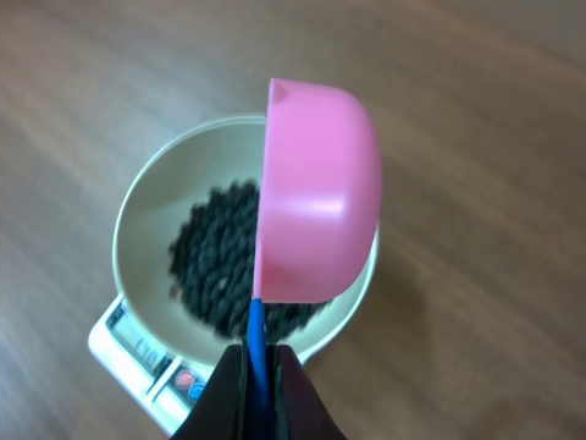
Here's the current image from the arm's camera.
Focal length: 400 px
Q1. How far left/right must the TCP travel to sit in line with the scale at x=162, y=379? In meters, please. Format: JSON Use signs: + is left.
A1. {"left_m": 0.078}

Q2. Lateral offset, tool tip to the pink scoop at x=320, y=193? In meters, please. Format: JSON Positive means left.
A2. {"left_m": -0.014}

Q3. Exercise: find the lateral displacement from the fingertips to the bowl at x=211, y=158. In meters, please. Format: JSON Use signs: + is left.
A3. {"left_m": 0.039}

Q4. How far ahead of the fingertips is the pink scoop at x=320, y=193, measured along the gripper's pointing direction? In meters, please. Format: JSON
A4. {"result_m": 0.016}

